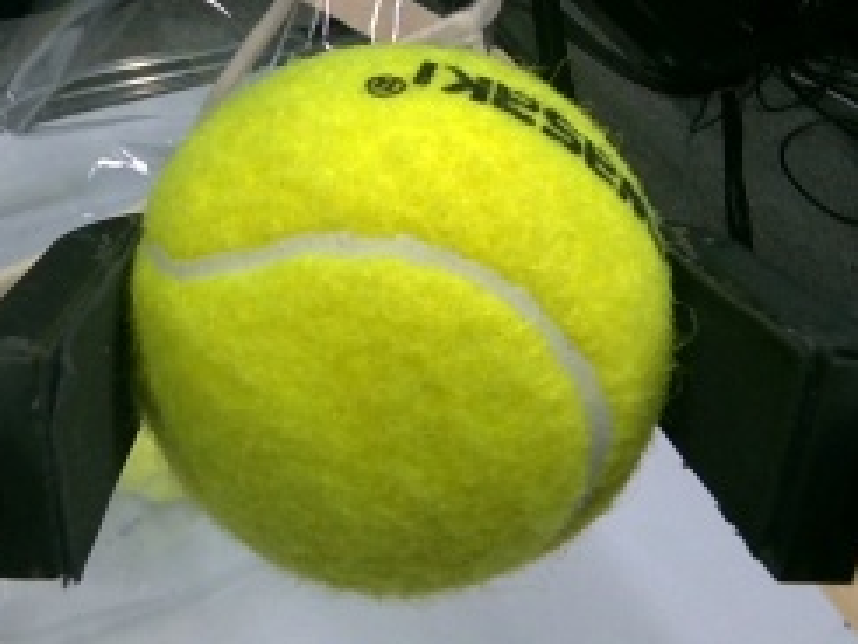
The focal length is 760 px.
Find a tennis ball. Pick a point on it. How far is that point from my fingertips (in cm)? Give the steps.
Where the fingertips would meet: at (384, 267), depth ≈ 11.2 cm
Tennis ball: at (400, 281), depth ≈ 7.1 cm
Ahead = object depth - fingertip depth = 7.1 - 11.2 = -4.1 cm
Right of the fingertips ≈ -0.2 cm
Down from the fingertips ≈ -0.1 cm
Straight-line distance = √(ahead² + right² + down²) = √((-4.1)² + (-0.2)² + (-0.1)²) = 4.1 cm
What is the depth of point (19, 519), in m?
0.07
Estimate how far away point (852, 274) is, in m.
1.32
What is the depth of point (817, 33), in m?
1.61
